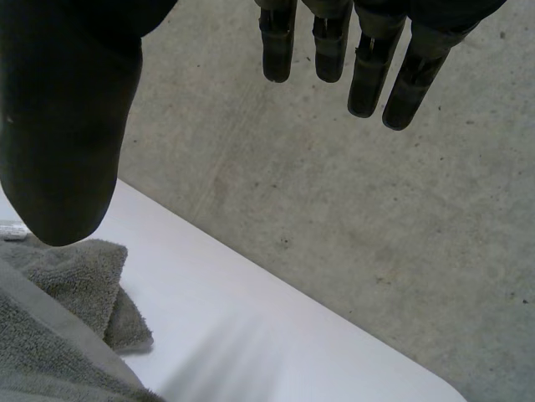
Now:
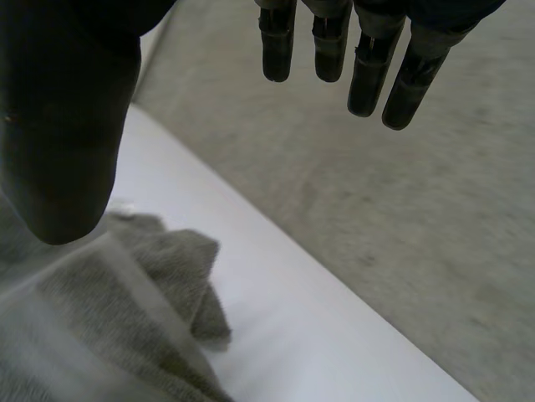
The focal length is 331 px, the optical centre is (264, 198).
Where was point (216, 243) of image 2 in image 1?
[122, 247]
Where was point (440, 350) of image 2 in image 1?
[355, 312]
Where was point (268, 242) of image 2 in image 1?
[186, 242]
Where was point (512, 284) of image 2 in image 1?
[403, 242]
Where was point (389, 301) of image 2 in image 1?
[307, 277]
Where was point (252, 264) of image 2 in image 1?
[171, 266]
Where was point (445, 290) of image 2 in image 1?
[352, 258]
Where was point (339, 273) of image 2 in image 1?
[260, 260]
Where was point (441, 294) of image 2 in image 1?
[350, 262]
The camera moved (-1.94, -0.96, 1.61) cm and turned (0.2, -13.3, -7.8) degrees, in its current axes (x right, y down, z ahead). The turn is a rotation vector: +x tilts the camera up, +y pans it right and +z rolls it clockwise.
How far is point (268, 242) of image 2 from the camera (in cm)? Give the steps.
Match in image 1: (186, 242)
Lens distortion: small
Corrected for the turn = (186, 242) rotated by (-0.2, 13.3, 7.8) degrees = (259, 236)
Shift in x = 259 - 268 = -9 px, too small to triangulate
Depth by eye ≈ 65.3 cm
